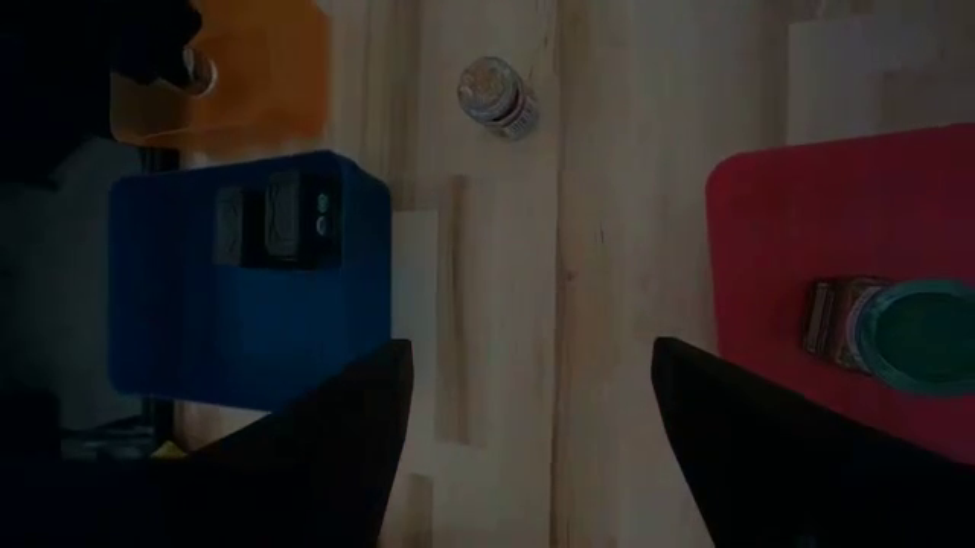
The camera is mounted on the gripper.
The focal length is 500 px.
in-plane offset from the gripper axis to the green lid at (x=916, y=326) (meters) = right 0.154, then down 0.027
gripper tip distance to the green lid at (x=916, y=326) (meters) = 0.174
